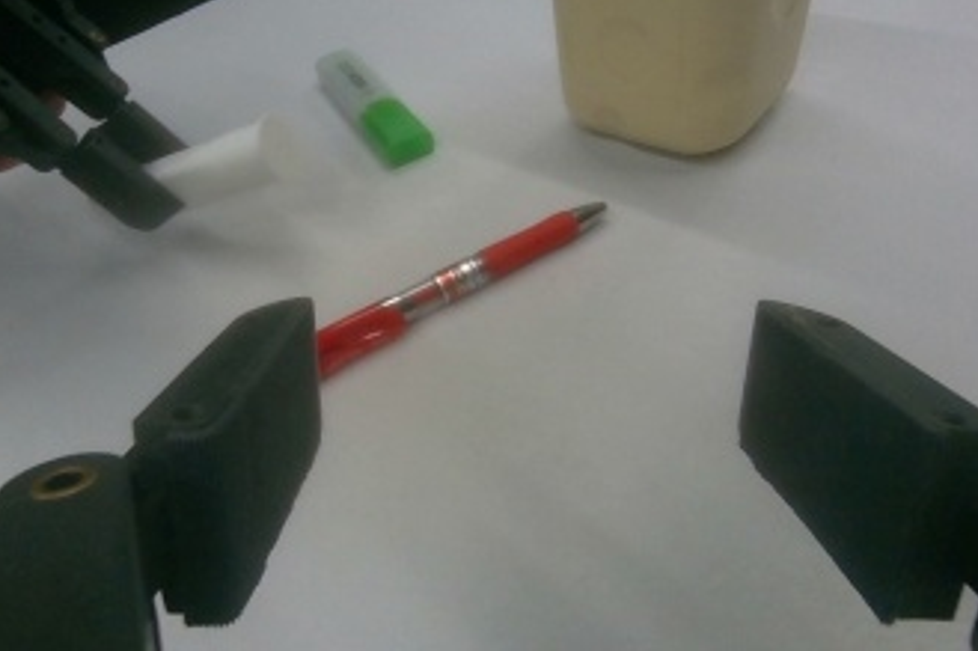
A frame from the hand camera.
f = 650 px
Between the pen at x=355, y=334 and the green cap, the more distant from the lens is the green cap.
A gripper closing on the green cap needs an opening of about 23 mm.
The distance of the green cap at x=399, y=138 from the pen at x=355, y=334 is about 117 mm.
